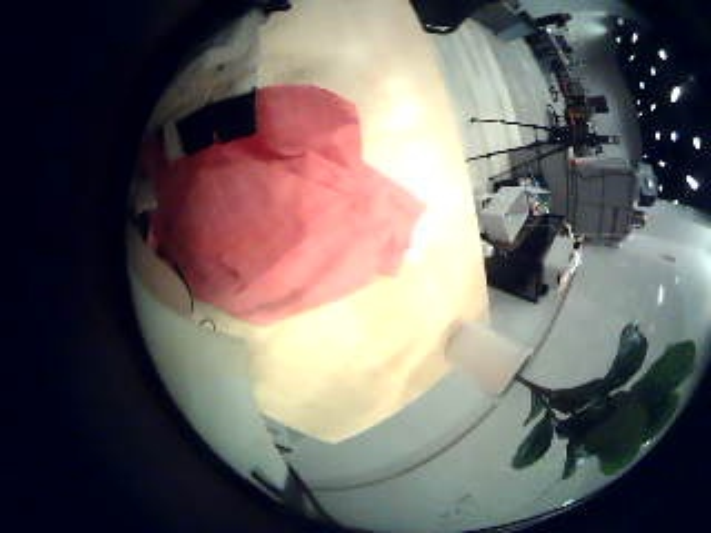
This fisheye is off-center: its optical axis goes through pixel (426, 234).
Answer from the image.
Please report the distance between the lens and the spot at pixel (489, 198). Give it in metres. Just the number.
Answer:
1.325
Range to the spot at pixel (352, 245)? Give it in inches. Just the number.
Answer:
8.2
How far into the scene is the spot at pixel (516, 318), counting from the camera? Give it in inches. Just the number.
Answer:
41.0
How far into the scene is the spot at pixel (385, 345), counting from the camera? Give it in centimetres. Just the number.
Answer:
32.2
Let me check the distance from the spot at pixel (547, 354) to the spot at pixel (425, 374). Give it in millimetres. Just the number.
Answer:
831
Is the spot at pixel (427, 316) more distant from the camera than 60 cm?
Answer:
No
